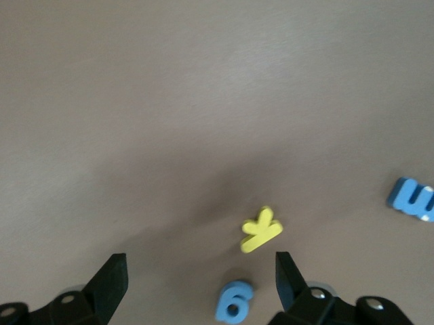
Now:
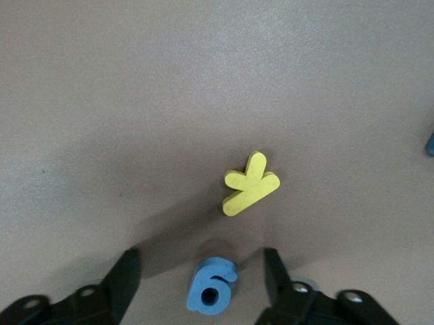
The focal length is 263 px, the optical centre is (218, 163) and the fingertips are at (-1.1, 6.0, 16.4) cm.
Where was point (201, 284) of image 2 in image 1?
[226, 301]
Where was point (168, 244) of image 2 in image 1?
[201, 272]
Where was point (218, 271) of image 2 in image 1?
[239, 292]
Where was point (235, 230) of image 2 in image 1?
[251, 261]
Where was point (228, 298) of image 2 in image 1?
[246, 311]
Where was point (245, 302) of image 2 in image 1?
[259, 314]
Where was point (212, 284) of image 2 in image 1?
[234, 301]
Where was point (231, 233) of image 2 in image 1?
[248, 264]
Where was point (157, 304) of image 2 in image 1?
[193, 316]
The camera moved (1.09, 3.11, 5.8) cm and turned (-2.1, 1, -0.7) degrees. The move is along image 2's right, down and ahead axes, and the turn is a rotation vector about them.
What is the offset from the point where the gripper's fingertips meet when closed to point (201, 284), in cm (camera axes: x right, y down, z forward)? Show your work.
Match in image 1: (226, 301)
Lens distortion: small
Corrected for the turn = (226, 301) rotated by (2.1, -1, 0.7) degrees = (220, 289)
Parallax in x = 220 - 201 = 19 px
Pixels from centre = 220 - 218 = 2 px
Depth = (focal length * move right - pixels from centre * move ahead) / parallax = (263 * 1.09 - 2 * 5.8) / 19 = (286.67 - 11.6) / 19 = 275.07 / 19 = 14.5 cm
Right of the camera = (x - centre x) * depth / focal length = (201 - 218) * 14.5 / 263 = -0.9 cm
Down from the camera = (y - centre y) * depth / focal length = (284 - 163) * 14.5 / 263 = 6.7 cm
From the fingertips = (right, down, depth) - fingertips = (-0.9, 6.7, 14.5) - (-1.1, 6.0, 16.4) = (0.2, 0.7, -1.9) cm
If I closed now, would that point be between the fingertips? yes
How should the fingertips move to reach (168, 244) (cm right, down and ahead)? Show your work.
Match in image 1: (201, 272)
Lens distortion: small
Corrected for the turn = (201, 272) rotated by (2.1, -1, 0.7) degrees = (195, 261)
Parallax in x = 195 - 168 = 27 px
Pixels from centre = 195 - 218 = -23 px
Depth = (focal length * move right - pixels from centre * move ahead) / parallax = (263 * 1.09 - (-23) * 5.8) / 27 = (286.67 - (-133.4)) / 27 = 420.07 / 27 = 15.6 cm
Right of the camera = (x - centre x) * depth / focal length = (168 - 218) * 15.6 / 263 = -3.0 cm
Down from the camera = (y - centre y) * depth / focal length = (244 - 163) * 15.6 / 263 = 4.8 cm
From the fingertips = (right, down, depth) - fingertips = (-3.0, 4.8, 15.6) - (-1.1, 6.0, 16.4) = (-1.9, -1.2, -0.8) cm
If I closed now, would that point be between the fingertips? maybe
